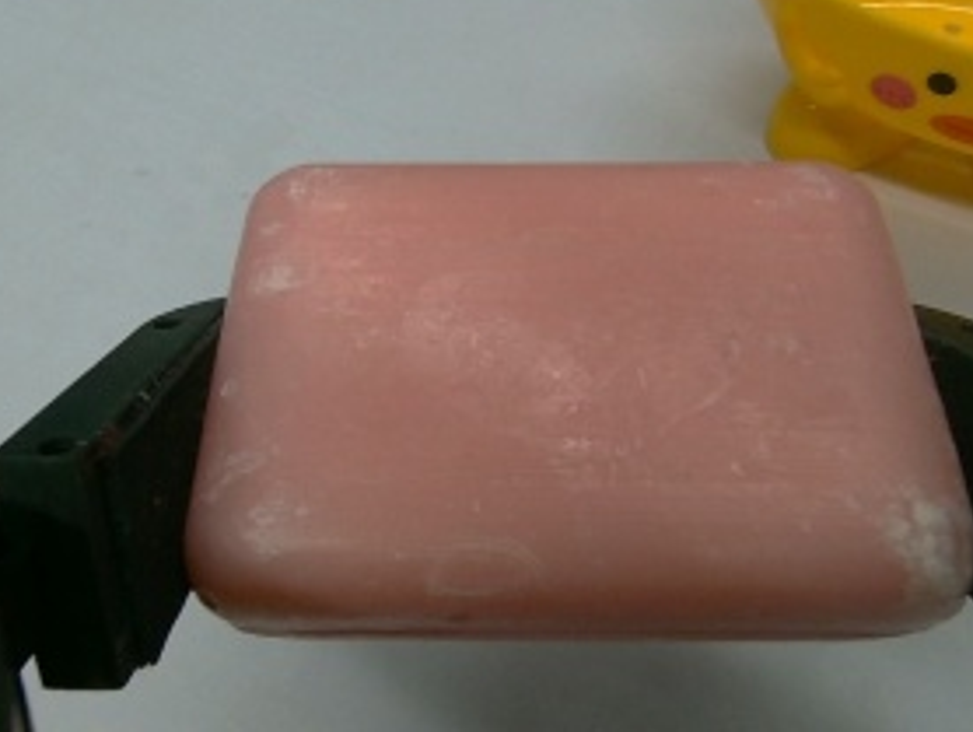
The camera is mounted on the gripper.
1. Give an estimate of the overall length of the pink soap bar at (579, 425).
2.8 in
